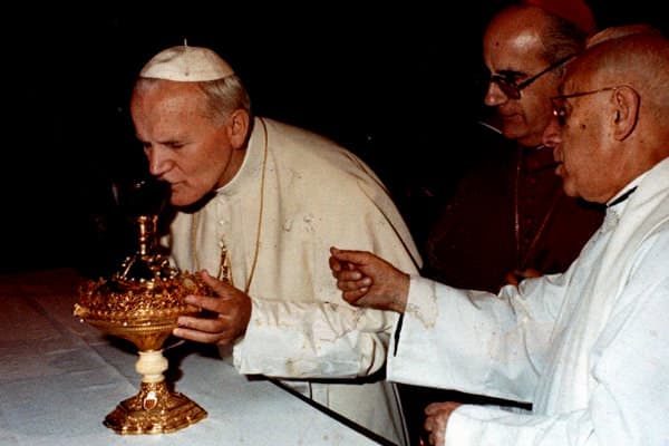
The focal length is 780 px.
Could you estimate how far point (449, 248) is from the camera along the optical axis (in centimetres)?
373

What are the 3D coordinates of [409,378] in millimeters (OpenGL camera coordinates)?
(243, -503, -2533)

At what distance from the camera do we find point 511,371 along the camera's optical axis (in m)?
2.46

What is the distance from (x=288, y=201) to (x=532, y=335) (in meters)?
1.12

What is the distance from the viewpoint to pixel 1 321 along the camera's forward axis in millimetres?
3396

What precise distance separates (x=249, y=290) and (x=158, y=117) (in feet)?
2.72

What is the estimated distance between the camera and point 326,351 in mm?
2617

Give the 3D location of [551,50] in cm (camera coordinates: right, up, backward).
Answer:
(88, 70, -320)

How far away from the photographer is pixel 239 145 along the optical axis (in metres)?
2.93

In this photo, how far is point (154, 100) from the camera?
2.66m

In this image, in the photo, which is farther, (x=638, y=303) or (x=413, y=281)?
(x=413, y=281)

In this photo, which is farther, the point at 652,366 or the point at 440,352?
the point at 440,352

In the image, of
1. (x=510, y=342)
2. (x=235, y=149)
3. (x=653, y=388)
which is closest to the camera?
(x=653, y=388)

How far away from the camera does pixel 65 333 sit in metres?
3.16

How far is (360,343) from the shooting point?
2688mm

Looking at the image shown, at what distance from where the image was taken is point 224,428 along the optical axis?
2160mm

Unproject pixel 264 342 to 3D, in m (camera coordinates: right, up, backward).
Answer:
(-0.22, -0.39, -2.53)

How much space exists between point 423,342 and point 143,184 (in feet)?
3.33

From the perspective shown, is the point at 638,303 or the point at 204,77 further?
the point at 204,77

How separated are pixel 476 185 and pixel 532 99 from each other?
0.70m

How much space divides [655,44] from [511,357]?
1.05 m

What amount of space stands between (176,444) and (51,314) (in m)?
1.62

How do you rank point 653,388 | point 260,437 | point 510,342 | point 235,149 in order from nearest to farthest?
point 653,388 → point 260,437 → point 510,342 → point 235,149
